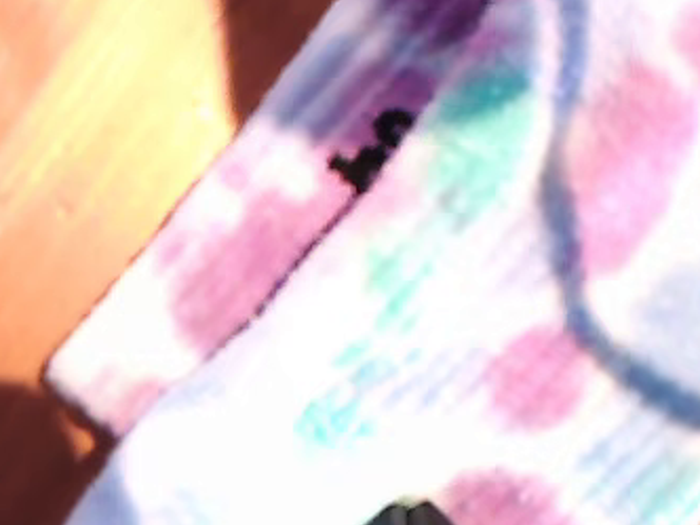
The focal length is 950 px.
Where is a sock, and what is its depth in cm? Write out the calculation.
Pixel: (340, 108)
Edges: (283, 71), (386, 154)
Size in the image = sqrt((386 - 283)^2 + (154 - 71)^2) = 132 px
Actual size: about 1.8 cm
Depth = focal length * actual size / size in the image = 950 * 1.8 / 132 = 13.0 cm
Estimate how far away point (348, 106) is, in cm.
13.0
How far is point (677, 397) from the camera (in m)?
0.14
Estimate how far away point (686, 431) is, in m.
0.14
